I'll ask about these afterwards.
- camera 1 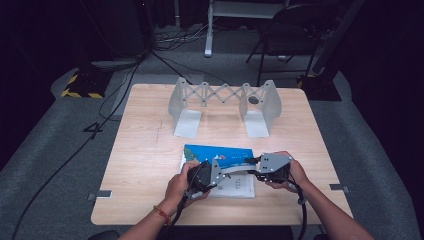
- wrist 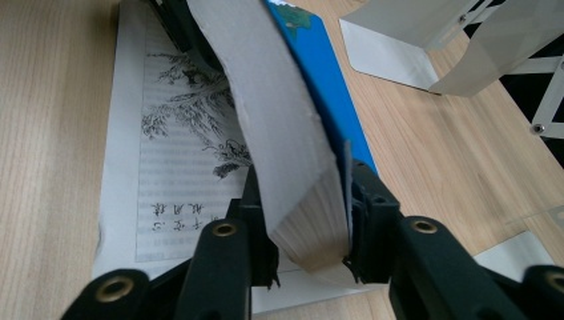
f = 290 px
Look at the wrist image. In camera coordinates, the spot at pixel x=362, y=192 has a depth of 8.3cm.
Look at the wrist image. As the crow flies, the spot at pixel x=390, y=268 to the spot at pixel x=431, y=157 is 24.0cm.
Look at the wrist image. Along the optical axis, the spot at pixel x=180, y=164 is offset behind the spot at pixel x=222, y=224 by 10.9cm.
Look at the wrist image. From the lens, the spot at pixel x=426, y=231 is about 7.0cm away.
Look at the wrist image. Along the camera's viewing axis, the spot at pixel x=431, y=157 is 28.5cm out.
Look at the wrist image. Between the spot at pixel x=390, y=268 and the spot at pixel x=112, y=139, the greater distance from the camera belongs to the spot at pixel x=112, y=139.
